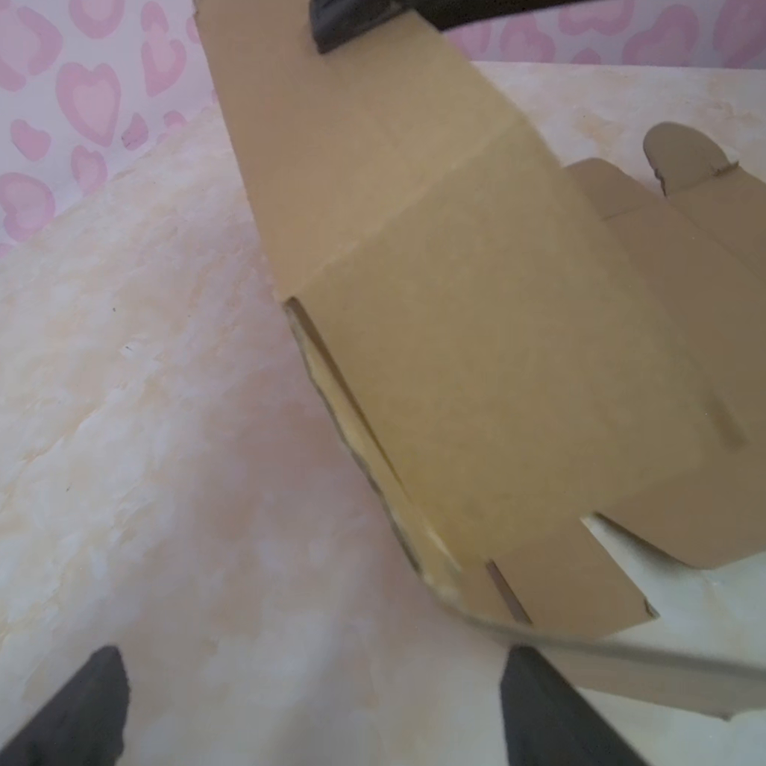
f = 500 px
The cardboard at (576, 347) is located 7.1 centimetres from the end effector's fingertips.
